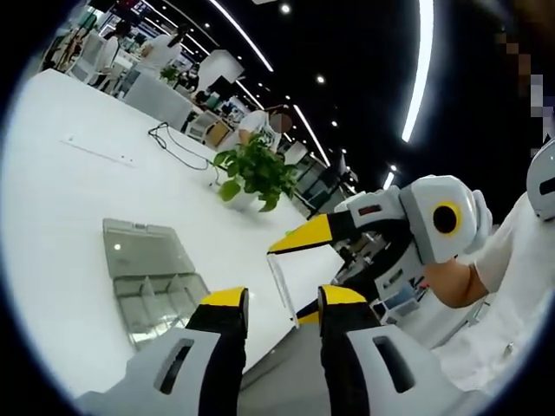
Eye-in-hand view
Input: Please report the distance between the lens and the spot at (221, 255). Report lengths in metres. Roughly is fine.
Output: 0.45 m
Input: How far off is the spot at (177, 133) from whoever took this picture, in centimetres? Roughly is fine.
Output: 90 cm
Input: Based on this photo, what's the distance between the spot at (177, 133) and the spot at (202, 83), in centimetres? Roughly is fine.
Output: 445 cm
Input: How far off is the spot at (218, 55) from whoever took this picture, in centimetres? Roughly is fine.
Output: 361 cm
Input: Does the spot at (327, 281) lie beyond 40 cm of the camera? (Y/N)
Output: Y
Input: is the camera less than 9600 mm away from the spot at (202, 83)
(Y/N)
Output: Y
